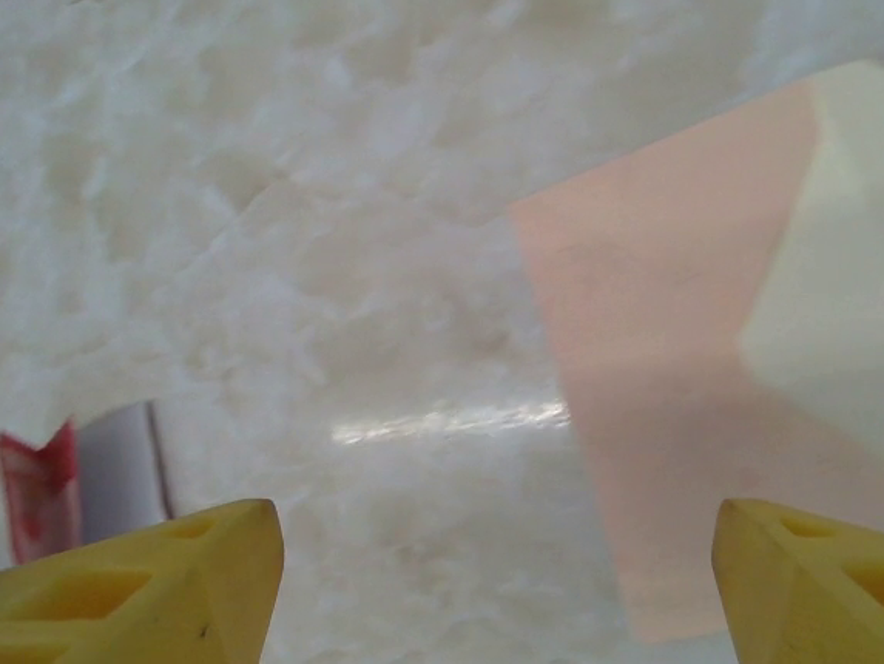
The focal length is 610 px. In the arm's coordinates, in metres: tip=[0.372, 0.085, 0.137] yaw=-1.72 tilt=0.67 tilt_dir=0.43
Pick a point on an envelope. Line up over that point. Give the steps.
Envelope: pixel (679, 385)
Spot straight below the gripper: (642, 435)
Gap right in the image ≈ 0.014 m
Gap up in the image ≈ 0.017 m
Image right, in the arm's axes = (cos(yaw), sin(yaw)) = (cos(-1.72), sin(-1.72)) = (-0.149, -0.989)
Image up, in the arm's axes = (-sin(yaw), cos(yaw)) = (0.989, -0.149)
Move = gap right × image right + gap up × image up = 0.014 × (-0.149, -0.989) + 0.017 × (0.989, -0.149) = (0.015, -0.016) m
Goal = tip + move = (0.372, 0.085) + (0.015, -0.016) = (0.387, 0.069) m
Distance to move = √(0.015² + (-0.016)²) = 0.022 m
Lined up to begin with (within 0.02 m)? 0.022 ≥ 0.02, so no
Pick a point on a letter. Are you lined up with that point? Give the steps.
Letter: pixel (108, 471)
Spot straight below the gripper: (642, 435)
Gap right in the image ≈ -0.266 m
Gap up in the image ≈ -0.030 m
Image right, in the arm's axes = (cos(yaw), sin(yaw)) = (cos(-1.72), sin(-1.72)) = (-0.149, -0.989)
Image up, in the arm's axes = (-sin(yaw), cos(yaw)) = (0.989, -0.149)
Move = gap right × image right + gap up × image up = -0.266 × (-0.149, -0.989) + (-0.030) × (0.989, -0.149) = (0.010, 0.268) m
Goal = tip + move = (0.372, 0.085) + (0.010, 0.268) = (0.382, 0.353) m
Distance to move = √(0.010² + 0.268²) = 0.268 m
Lined up (within 0.02 m)? 0.268 ≥ 0.02, so no
